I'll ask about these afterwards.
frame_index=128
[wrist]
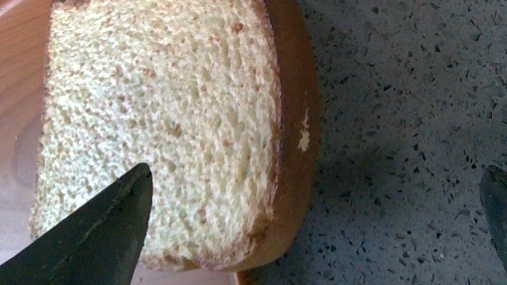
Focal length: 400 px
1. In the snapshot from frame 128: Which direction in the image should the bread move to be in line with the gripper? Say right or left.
right
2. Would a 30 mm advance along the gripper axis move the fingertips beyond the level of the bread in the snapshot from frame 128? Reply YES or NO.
NO
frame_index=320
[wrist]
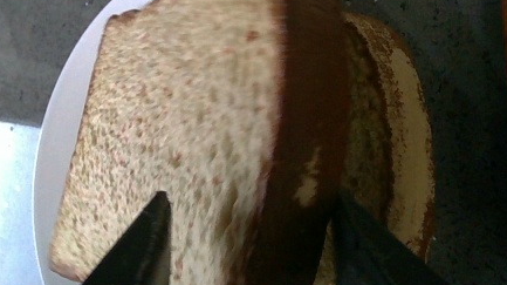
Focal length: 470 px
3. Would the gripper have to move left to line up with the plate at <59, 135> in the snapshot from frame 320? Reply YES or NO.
YES
